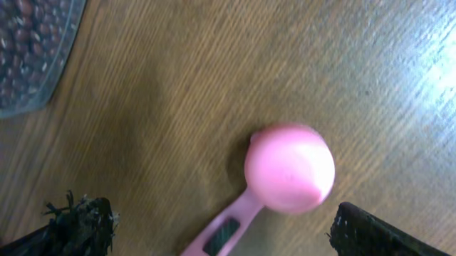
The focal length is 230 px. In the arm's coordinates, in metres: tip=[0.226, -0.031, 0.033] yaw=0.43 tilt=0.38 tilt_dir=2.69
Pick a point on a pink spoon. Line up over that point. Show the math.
Pink spoon: at (288, 167)
Spot straight below the gripper: (244, 176)
Offset right in the image: about 0.025 m
Offset up in the image: about 0.013 m
Image right, in the arm's axes = (cos(yaw), sin(yaw)) = (cos(0.43), sin(0.43)) = (0.909, 0.417)
Image up, in the arm's axes = (-sin(yaw), cos(yaw)) = (-0.417, 0.909)
Move = offset right * image right + offset up * image up = 0.025 * (0.909, 0.417) + 0.013 * (-0.417, 0.909) = (0.017, 0.022) m
Goal = tip + move = (0.226, -0.031) + (0.017, 0.022) = (0.243, -0.009) m
Distance to move = sqrt(0.017^2 + 0.022^2) = 0.028 m
Lined up before the move (within 0.02 m)? 0.028 >= 0.02, so no
